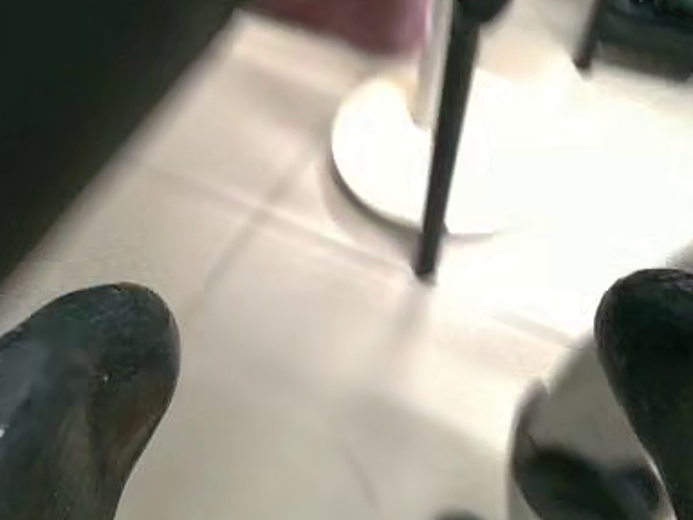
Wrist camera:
[request] Between the point at (x=518, y=233) and the point at (x=538, y=394), which is at greater depth? Tell me briefly.
[reply] Farther: the point at (x=518, y=233)
[request] Nearer to camera: the point at (x=412, y=345), or the point at (x=53, y=443)? Tell me briefly.
[reply] The point at (x=53, y=443), I think.
[request] Depth reading at the point at (x=459, y=230)? Answer in a sentence.
[reply] That's 96.6 centimetres.
[request] Determine whether the point at (x=529, y=457) or the point at (x=134, y=408) is closer to the camera. Tell me briefly.
[reply] Closer: the point at (x=134, y=408)
[request] how far away is the point at (x=459, y=230) from the point at (x=412, y=345)
Tell me briefly.
[reply] Just about 17.3 centimetres.
[request] what is distance between the point at (x=134, y=408) and the point at (x=518, y=233)
Answer in a sentence.
[reply] The distance is about 94.5 centimetres.
[request] What is the direct line distance between the point at (x=529, y=457) and the point at (x=53, y=443)? Tell me briefly.
[reply] roughly 38.5 centimetres
